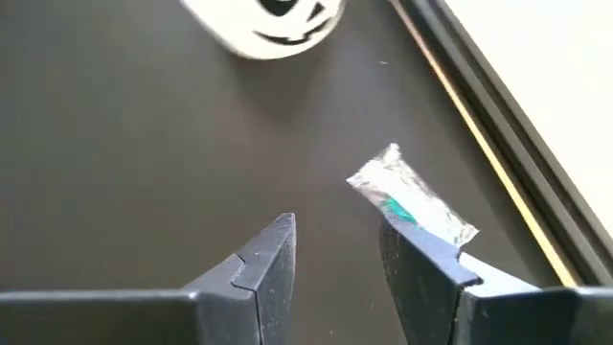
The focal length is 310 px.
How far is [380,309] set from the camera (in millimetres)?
185

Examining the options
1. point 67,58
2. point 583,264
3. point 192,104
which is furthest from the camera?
point 67,58

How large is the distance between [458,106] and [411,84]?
0.116ft

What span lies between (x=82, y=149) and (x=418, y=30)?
0.874 feet

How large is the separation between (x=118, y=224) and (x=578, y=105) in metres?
0.32

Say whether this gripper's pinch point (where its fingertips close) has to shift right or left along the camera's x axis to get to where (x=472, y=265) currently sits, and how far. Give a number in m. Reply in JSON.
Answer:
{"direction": "right", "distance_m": 0.024}

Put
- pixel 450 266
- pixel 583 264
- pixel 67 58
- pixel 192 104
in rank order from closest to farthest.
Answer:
1. pixel 450 266
2. pixel 583 264
3. pixel 192 104
4. pixel 67 58

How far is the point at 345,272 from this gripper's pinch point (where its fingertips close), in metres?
0.09

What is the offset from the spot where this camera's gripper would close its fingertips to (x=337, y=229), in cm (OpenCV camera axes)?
(0.5, 1.8, 9.0)

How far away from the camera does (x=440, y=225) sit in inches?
7.51

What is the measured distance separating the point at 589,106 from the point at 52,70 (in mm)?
401

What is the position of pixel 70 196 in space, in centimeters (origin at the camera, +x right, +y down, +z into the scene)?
(-17.6, 1.8, 22.3)

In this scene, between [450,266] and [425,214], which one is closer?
[450,266]

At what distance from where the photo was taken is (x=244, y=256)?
0.07 m

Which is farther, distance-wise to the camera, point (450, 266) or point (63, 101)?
point (63, 101)

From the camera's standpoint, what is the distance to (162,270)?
20.3 centimetres

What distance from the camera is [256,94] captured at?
23.0cm

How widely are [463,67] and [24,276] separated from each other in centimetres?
33.2

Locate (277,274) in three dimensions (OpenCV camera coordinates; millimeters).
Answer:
(-8, 24, 73)

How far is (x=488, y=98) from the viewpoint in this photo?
0.655 feet

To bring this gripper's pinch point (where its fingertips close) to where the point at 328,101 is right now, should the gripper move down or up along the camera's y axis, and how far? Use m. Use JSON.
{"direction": "up", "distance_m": 0.070}

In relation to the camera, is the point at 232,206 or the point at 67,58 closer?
the point at 232,206

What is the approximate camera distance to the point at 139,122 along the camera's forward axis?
0.23 m

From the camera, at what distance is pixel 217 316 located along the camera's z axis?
0.04 meters

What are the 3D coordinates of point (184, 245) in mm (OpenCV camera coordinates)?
(-86, 49, 206)

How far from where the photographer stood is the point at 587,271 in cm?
17.4

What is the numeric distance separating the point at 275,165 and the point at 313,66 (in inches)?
3.17
